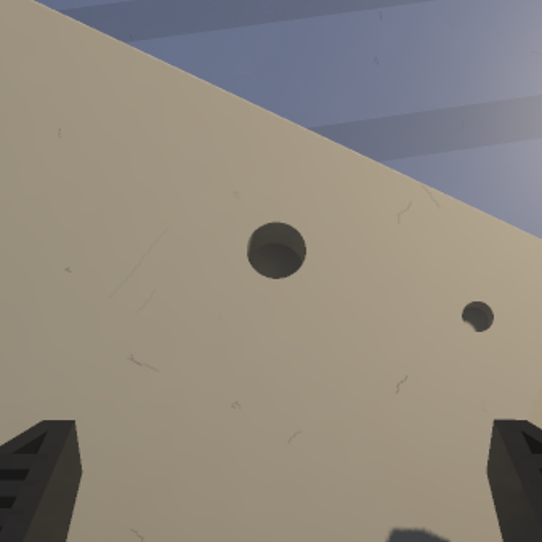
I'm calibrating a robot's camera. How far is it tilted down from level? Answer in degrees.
72
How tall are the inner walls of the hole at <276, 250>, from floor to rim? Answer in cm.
1
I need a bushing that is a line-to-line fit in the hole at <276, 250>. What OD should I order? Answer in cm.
1
